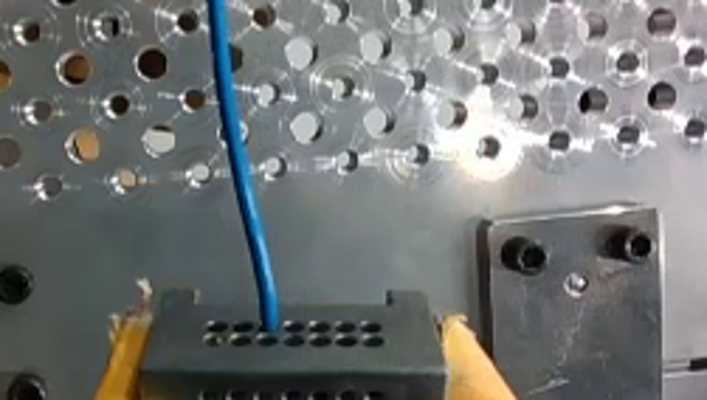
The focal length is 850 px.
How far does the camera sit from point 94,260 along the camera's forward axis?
0.730ft

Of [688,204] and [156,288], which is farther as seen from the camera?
[688,204]

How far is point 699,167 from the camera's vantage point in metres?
0.254

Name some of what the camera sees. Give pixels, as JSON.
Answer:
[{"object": "dark grey rectangular connector", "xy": [294, 359]}]

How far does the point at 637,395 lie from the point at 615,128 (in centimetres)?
7.8

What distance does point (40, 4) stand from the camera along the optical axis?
0.212 m

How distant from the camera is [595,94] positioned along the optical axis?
0.803 ft

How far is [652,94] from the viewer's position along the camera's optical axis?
0.814 feet

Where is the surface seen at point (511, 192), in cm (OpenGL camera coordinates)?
(4.4, 0.2, -24.3)

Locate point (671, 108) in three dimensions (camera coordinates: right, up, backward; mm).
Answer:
(89, 26, -250)

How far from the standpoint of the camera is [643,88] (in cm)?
24.7

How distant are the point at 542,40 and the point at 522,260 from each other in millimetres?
60

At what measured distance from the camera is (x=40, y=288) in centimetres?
22.1

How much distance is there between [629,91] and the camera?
0.809 ft

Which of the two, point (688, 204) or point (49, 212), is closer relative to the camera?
point (49, 212)

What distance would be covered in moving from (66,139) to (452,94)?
0.104 m

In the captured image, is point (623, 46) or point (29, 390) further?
point (623, 46)

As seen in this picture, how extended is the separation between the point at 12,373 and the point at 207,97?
9.1 centimetres
